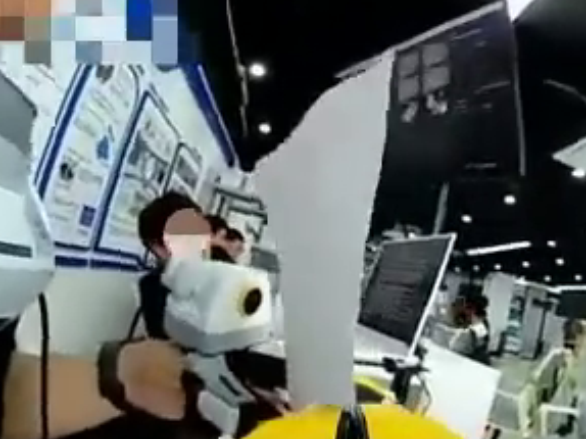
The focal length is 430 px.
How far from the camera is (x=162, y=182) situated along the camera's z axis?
3.412 m

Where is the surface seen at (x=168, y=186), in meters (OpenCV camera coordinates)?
(-1.085, -0.278, 3.618)

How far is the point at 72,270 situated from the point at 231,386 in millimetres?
2296

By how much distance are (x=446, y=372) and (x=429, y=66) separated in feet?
5.239

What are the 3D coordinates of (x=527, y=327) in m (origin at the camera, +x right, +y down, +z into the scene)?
(2.993, 1.428, 4.833)

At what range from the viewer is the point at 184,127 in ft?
11.854

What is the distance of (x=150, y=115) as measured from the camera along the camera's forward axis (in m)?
2.809

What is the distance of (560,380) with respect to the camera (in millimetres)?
2122

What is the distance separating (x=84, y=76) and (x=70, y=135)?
294 millimetres

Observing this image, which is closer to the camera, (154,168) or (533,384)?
(533,384)

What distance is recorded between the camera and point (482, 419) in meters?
1.907

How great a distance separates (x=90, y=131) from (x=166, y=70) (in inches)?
38.60

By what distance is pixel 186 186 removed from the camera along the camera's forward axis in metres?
4.176

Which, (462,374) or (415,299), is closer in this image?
(415,299)

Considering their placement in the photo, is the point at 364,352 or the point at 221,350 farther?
the point at 364,352

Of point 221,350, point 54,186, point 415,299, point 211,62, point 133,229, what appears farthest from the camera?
point 211,62

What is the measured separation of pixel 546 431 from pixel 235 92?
447.3 centimetres

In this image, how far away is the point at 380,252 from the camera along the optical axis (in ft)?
3.511

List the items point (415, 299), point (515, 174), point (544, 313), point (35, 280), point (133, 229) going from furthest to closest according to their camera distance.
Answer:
1. point (544, 313)
2. point (133, 229)
3. point (415, 299)
4. point (515, 174)
5. point (35, 280)

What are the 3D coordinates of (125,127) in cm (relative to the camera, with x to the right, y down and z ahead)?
(-105.1, -55.9, 249.2)

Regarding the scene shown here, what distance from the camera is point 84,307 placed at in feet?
8.000

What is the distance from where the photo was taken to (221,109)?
449.4 cm

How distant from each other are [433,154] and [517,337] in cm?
501.1
